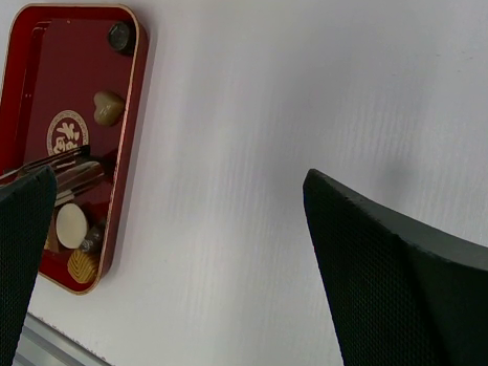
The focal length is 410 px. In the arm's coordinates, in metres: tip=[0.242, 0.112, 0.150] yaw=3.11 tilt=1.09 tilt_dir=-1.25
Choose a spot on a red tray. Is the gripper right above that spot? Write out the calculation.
Red tray: at (62, 60)
Spot straight below the gripper: (297, 175)
Offset right in the image: about -0.219 m
Offset up in the image: about 0.106 m
Image right, in the arm's axes = (cos(yaw), sin(yaw)) = (cos(3.11), sin(3.11)) = (-1.000, 0.032)
Image up, in the arm's axes = (-sin(yaw), cos(yaw)) = (-0.032, -1.000)
Move = offset right * image right + offset up * image up = -0.219 * (-1.000, 0.032) + 0.106 * (-0.032, -1.000) = (0.216, -0.113) m
Target = tip + move = (0.242, 0.112) + (0.216, -0.113) = (0.458, -0.001) m
Distance to move = sqrt(0.216^2 + (-0.113)^2) = 0.244 m
Lined up (within 0.02 m)? 0.244 >= 0.02, so no
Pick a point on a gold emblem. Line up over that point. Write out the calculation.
Gold emblem: at (66, 133)
Spot straight below the gripper: (297, 175)
Offset right in the image: about -0.212 m
Offset up in the image: about 0.036 m
Image right, in the arm's axes = (cos(yaw), sin(yaw)) = (cos(3.11), sin(3.11)) = (-1.000, 0.032)
Image up, in the arm's axes = (-sin(yaw), cos(yaw)) = (-0.032, -1.000)
Move = offset right * image right + offset up * image up = -0.212 * (-1.000, 0.032) + 0.036 * (-0.032, -1.000) = (0.211, -0.043) m
Target = tip + move = (0.242, 0.112) + (0.211, -0.043) = (0.453, 0.069) m
Distance to move = sqrt(0.211^2 + (-0.043)^2) = 0.215 m
Lined up before moving (within 0.02 m)? 0.215 >= 0.02, so no
